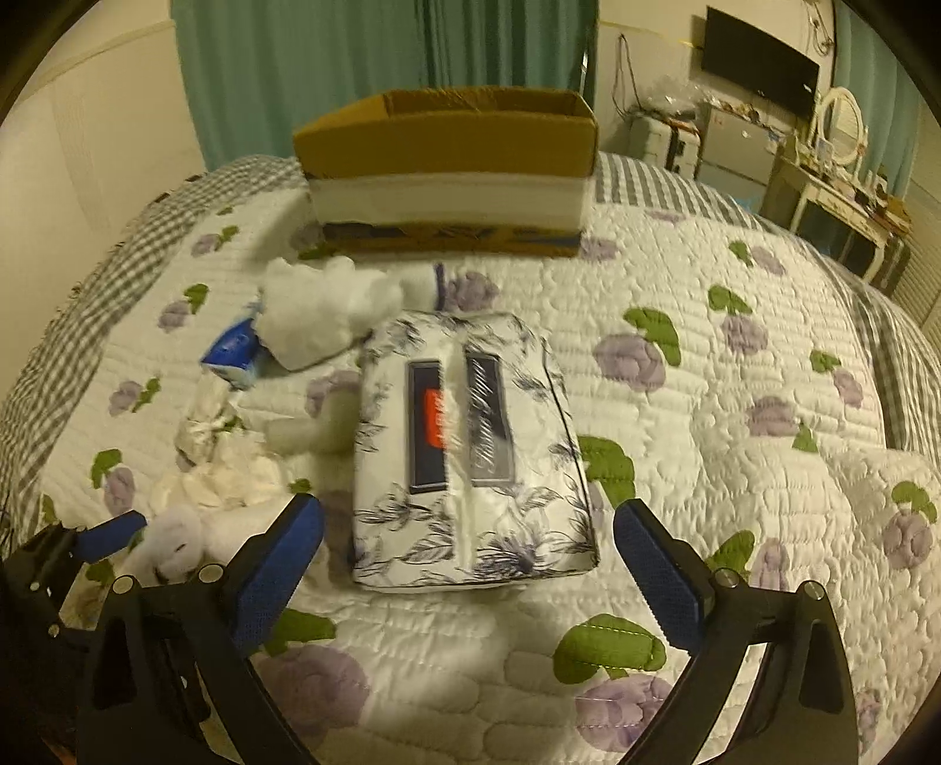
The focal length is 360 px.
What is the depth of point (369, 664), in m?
0.093
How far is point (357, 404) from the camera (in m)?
0.180
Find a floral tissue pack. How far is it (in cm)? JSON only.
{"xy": [465, 453], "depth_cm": 11.6}
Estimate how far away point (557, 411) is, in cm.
13.6
